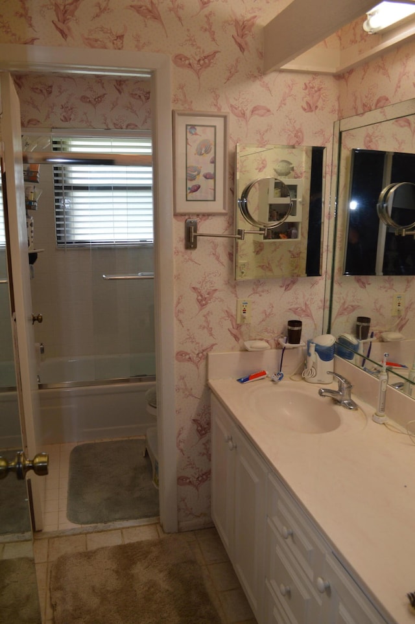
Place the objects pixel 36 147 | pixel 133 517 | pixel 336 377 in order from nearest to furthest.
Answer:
pixel 336 377 → pixel 133 517 → pixel 36 147

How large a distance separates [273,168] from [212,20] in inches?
24.9

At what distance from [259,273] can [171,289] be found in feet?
1.30

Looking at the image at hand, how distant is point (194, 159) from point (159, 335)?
2.52 ft

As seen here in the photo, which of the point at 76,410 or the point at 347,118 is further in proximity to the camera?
the point at 76,410

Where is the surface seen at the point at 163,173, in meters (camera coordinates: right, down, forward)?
(-0.18, -0.57, 2.06)

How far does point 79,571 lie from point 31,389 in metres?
0.83

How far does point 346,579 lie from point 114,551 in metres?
1.46

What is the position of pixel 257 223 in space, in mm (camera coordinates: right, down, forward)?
(214, -380, 2148)

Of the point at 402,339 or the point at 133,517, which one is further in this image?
the point at 133,517

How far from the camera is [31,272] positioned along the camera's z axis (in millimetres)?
3701

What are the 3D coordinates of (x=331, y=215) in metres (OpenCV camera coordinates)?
(0.56, -0.44, 2.27)

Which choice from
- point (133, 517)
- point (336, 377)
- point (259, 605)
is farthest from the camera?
point (133, 517)

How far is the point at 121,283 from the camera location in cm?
370

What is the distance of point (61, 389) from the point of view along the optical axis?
3297 millimetres

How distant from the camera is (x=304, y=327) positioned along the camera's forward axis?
2.36 metres

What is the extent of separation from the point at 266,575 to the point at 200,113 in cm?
175

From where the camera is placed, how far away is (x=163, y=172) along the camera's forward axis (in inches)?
81.0

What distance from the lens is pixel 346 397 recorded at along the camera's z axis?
75.8 inches

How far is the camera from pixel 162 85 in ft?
6.56

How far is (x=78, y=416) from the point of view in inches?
132

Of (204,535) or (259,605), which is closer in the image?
(259,605)

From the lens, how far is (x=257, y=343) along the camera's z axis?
88.5 inches
